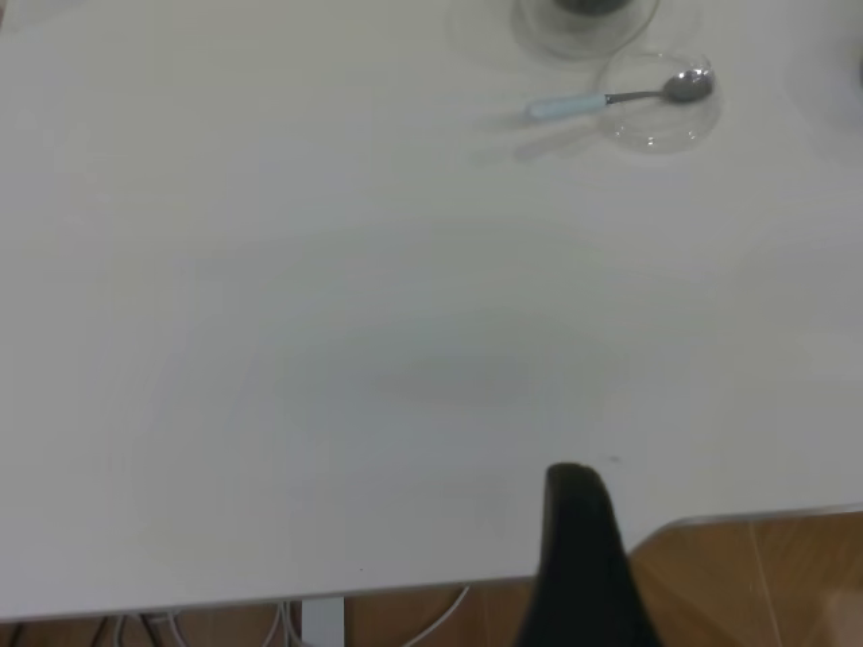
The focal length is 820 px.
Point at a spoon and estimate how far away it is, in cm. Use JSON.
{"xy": [691, 86], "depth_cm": 58.1}
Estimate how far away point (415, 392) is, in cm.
49.9
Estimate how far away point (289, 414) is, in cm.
49.7
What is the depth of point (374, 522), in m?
0.468
